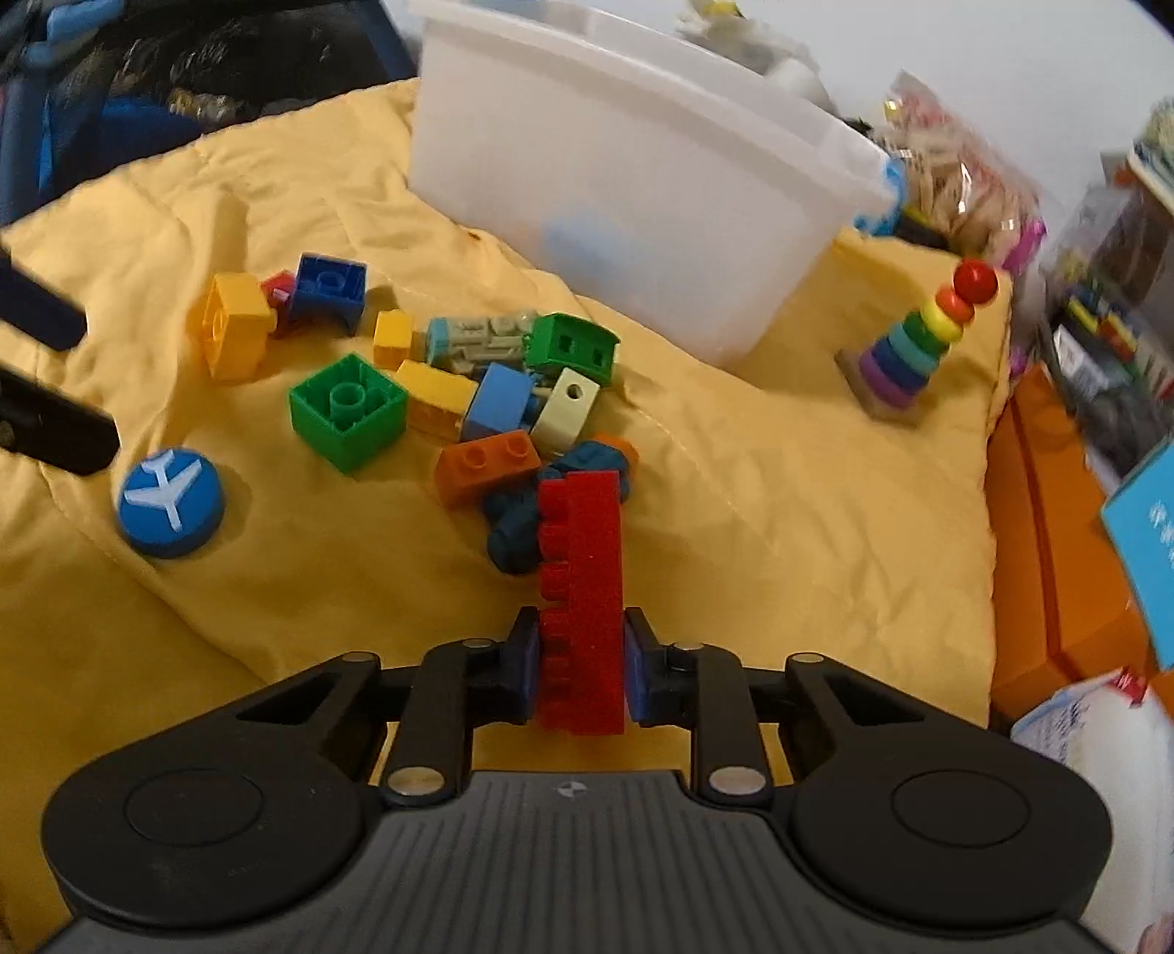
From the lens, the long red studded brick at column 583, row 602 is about 13 cm away.
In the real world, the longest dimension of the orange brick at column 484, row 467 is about 4 cm.
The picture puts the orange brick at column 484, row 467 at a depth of 17 cm.
